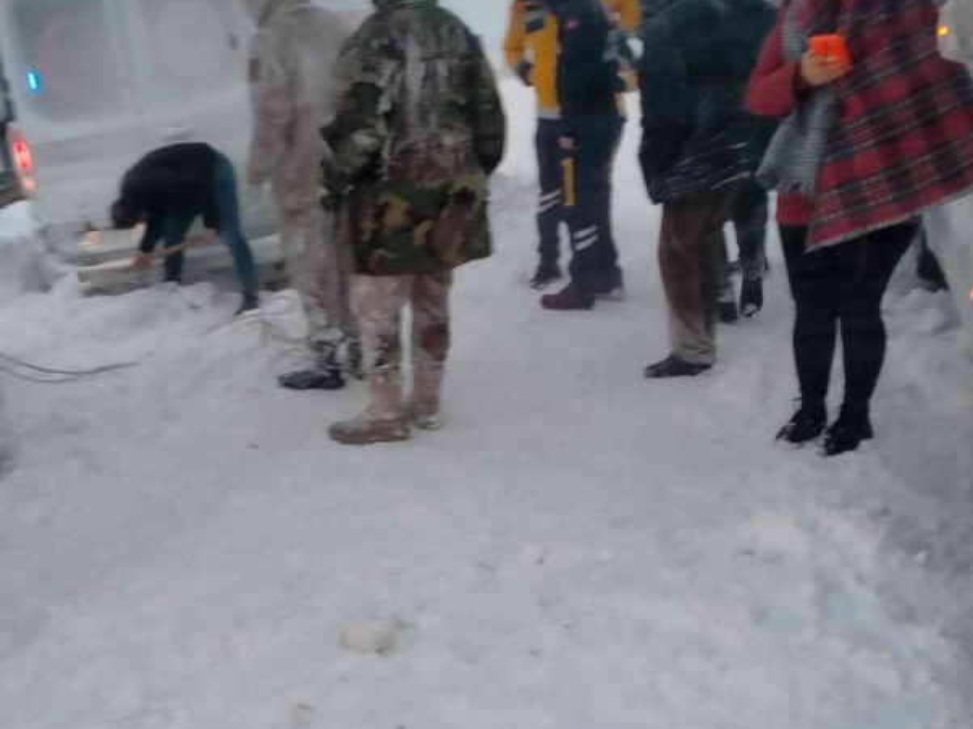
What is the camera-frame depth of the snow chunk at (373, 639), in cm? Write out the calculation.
Opposite edges: (340, 642), (400, 633)
Real span across the line of sight ≈ 16.4 cm
Span in pixels = sqrt((400 - 340)^2 + (642 - 633)^2) = 61 px
Focal length ≈ 1090 px
Depth = focal length * real span / span in pixels = 1090 * 16.4 / 61 = 293.0 cm
